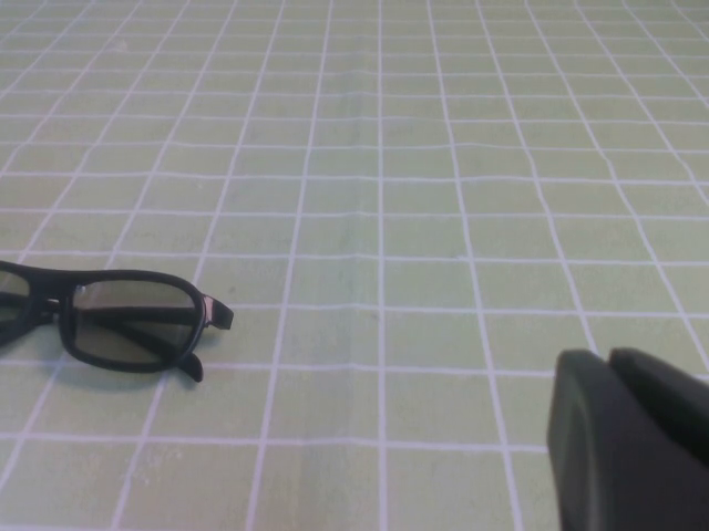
Find out if pixel <566, 342> is farther than 0.6 m from the camera
Yes or no? no
Order pixel <501, 204> and pixel <428, 467> by distance to the camera: which is closest? pixel <428, 467>
Give the 3D distance separating pixel <485, 409> and pixel <694, 514>. Round it. roughly 0.23 m
How far does the camera sit from pixel <694, 514>? Round it. roughly 0.07 m
How much extra depth does pixel <335, 147> have over pixel <680, 479>? Round it. roughly 0.39 m
